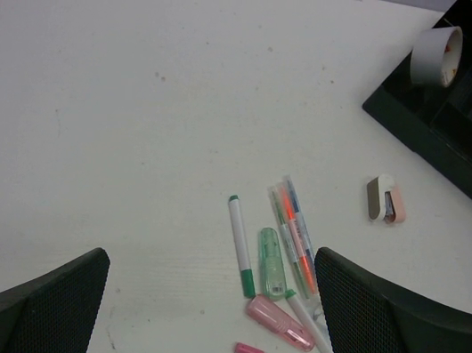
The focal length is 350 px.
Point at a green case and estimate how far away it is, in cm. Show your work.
Location: (271, 262)
Endpoints: (263, 228), (276, 299)
Size in pixels = sqrt((276 - 263)^2 + (299 - 228)^2) = 72 px
True size: about 8.5 cm
Depth = focal length * true size / size in pixels = 350 * 8.5 / 72 = 41.3 cm
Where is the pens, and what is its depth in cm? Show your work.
Location: (240, 246)
Endpoints: (232, 196), (250, 298)
Size in pixels = sqrt((250 - 232)^2 + (298 - 196)^2) = 104 px
True size: about 12.4 cm
Depth = focal length * true size / size in pixels = 350 * 12.4 / 104 = 41.7 cm
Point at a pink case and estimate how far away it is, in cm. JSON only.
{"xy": [280, 323], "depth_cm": 37.9}
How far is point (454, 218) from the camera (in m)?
0.496
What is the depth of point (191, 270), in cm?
38.9
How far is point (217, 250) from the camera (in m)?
0.403
